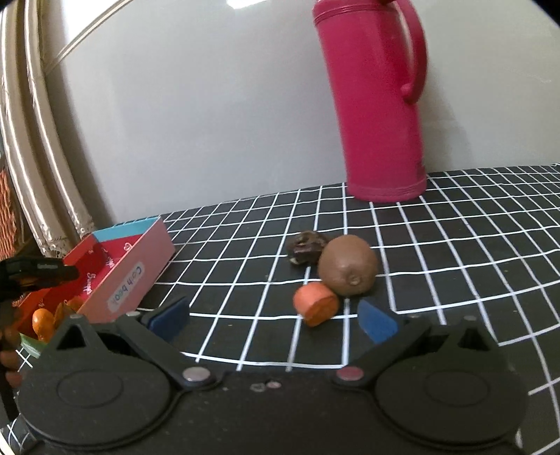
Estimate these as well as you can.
(1) Would you mind estimating how wide the kiwi @ x=347, y=267 is, in inches? Just the number.
Solution: 2.0
(2) What's the camera depth reading for the kiwi @ x=347, y=267, in inches? Just the number.
Solution: 7.7
(3) Tell me the distance from the viewpoint to the tall pink-red container @ x=378, y=79. Use inches. Just the number.
Solution: 10.5
